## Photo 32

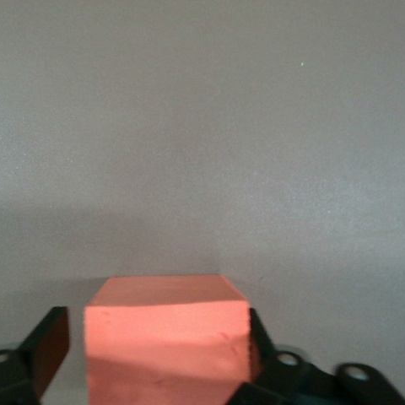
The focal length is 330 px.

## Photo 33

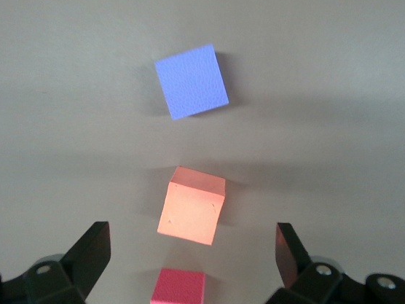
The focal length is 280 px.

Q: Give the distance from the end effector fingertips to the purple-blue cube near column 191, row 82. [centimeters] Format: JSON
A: {"estimate_cm": 16.1}
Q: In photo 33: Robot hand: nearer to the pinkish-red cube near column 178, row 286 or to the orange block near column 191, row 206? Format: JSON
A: {"estimate": "orange block"}
